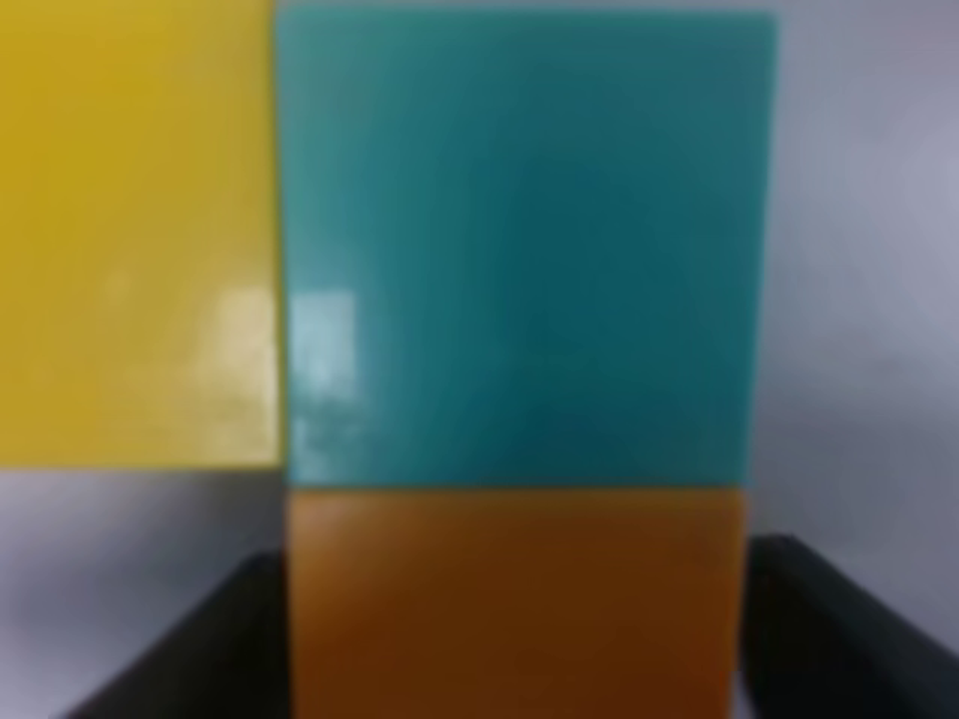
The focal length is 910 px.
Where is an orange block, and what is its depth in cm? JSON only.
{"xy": [517, 599], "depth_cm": 9.4}
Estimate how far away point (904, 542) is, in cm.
12.3
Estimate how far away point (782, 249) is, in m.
0.117
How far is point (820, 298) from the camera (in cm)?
11.8
